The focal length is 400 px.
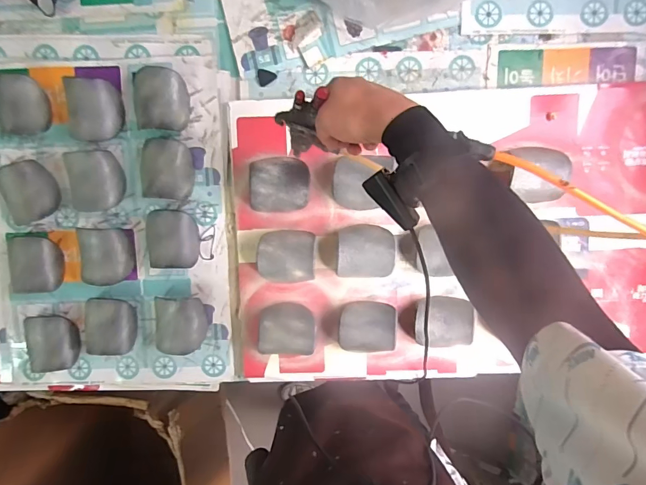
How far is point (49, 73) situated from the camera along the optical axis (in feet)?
2.15

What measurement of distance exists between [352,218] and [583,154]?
0.39 meters

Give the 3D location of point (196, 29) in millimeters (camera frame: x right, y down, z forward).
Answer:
(-204, -340, 656)

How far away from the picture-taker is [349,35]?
26.06 inches

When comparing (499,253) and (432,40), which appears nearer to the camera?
(499,253)

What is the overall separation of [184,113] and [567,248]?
2.180 feet

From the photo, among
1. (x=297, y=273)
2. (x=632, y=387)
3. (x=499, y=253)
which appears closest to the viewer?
(x=632, y=387)

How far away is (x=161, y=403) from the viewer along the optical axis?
905 millimetres

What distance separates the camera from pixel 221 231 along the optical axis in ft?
2.19

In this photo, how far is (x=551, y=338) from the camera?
26.6 centimetres

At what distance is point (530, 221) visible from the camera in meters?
0.36

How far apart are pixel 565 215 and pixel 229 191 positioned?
0.56 metres

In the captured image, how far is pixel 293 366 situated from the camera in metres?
0.69

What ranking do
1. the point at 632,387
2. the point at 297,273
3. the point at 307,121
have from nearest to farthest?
1. the point at 632,387
2. the point at 307,121
3. the point at 297,273

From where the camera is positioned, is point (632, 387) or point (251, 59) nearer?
point (632, 387)

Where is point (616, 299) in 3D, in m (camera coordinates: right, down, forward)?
(0.492, 0.098, 0.686)

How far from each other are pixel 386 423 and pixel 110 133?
62.0 cm

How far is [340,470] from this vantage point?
0.47 meters

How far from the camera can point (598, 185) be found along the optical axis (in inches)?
26.89

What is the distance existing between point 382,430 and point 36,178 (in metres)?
0.67

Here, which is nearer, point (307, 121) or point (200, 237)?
point (307, 121)

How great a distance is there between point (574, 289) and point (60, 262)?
2.419ft

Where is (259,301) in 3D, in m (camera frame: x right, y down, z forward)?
(-0.108, 0.101, 0.678)
